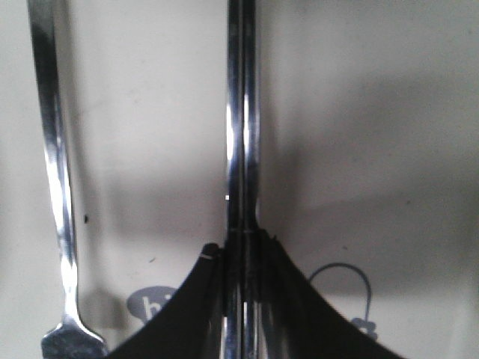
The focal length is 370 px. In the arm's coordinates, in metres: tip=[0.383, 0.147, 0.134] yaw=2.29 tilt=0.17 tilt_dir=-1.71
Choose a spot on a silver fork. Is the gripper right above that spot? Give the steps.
Silver fork: at (70, 340)
Where the gripper would land: (248, 263)
Offset right in the image ≈ -0.061 m
Offset up in the image ≈ -0.025 m
Image right, in the arm's axes = (cos(yaw), sin(yaw)) = (cos(2.29), sin(2.29)) = (-0.659, 0.752)
Image up, in the arm's axes = (-sin(yaw), cos(yaw)) = (-0.752, -0.659)
Move = offset right * image right + offset up * image up = -0.061 * (-0.659, 0.752) + (-0.025) * (-0.752, -0.659) = (0.059, -0.029) m
New position = tip + move = (0.383, 0.147) + (0.059, -0.029) = (0.442, 0.118) m
Length of the move = sqrt(0.059^2 + (-0.029)^2) = 0.066 m
Lined up (within 0.02 m)? 0.066 >= 0.02, so no
